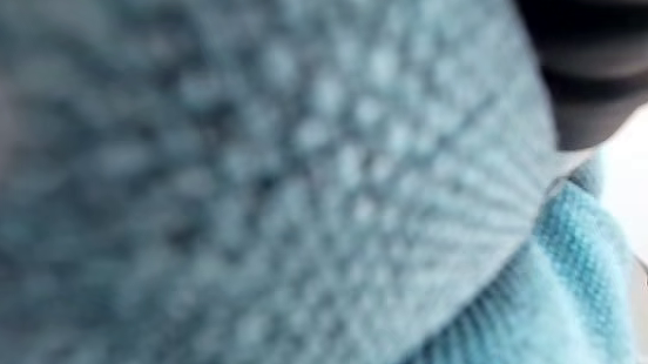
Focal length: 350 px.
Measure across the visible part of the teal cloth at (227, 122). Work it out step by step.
Physical span: about 6.9 cm
Edges: (18, 122), (551, 122)
Span in pixels = 551 - 18 = 533 px
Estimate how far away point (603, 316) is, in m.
0.079
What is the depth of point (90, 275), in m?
0.034
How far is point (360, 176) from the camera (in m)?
0.042
